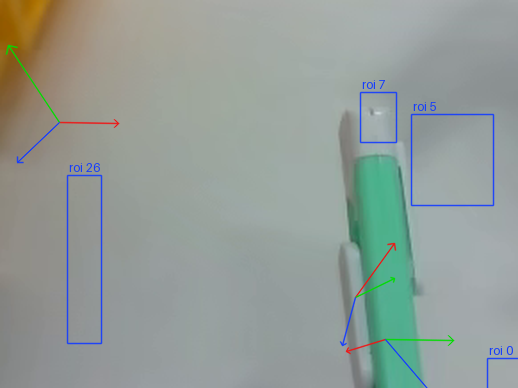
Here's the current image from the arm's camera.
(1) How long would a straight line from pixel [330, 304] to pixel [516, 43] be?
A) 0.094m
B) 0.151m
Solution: A
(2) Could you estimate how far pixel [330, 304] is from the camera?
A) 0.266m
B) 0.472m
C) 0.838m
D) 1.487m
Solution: A
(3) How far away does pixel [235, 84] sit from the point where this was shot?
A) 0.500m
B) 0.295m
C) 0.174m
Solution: B
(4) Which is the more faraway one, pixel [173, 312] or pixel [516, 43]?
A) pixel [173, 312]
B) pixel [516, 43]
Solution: B
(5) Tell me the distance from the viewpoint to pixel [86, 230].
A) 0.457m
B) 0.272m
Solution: B
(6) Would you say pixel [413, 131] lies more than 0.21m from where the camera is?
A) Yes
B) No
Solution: A
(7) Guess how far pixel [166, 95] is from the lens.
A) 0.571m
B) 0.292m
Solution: B
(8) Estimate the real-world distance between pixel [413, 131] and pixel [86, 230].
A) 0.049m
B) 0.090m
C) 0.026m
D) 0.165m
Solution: B
